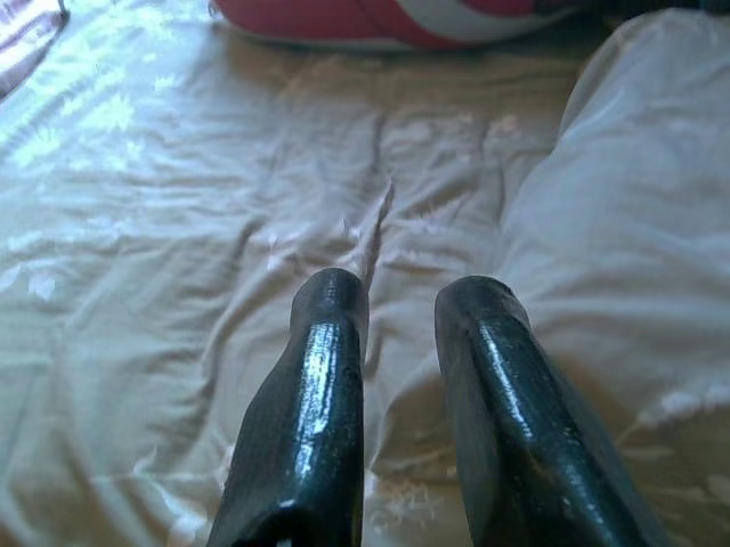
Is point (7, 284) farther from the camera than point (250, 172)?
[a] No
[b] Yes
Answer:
a
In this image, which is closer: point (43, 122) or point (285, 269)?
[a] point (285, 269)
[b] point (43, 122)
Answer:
a
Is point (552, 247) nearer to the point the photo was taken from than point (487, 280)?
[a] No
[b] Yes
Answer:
a
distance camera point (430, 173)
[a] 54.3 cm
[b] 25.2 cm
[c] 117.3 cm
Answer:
a
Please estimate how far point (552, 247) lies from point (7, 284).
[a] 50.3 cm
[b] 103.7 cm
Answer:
a
